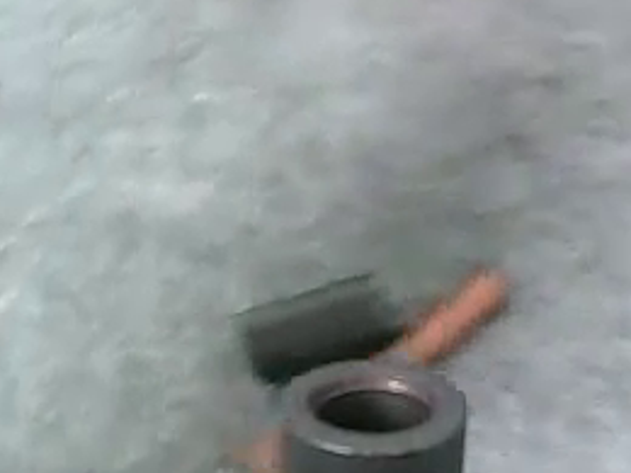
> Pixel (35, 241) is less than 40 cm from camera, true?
yes
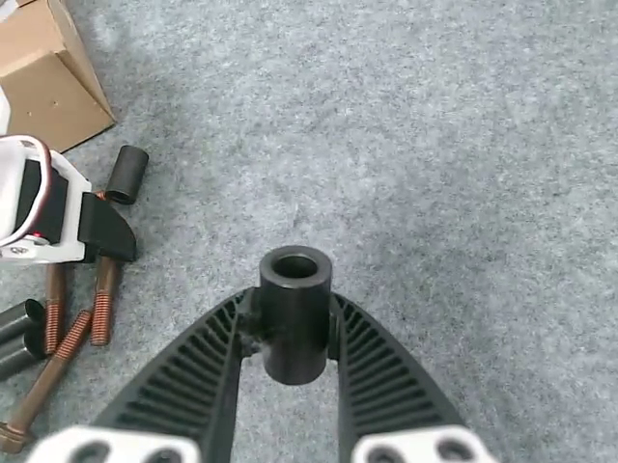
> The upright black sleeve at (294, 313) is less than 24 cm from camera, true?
yes
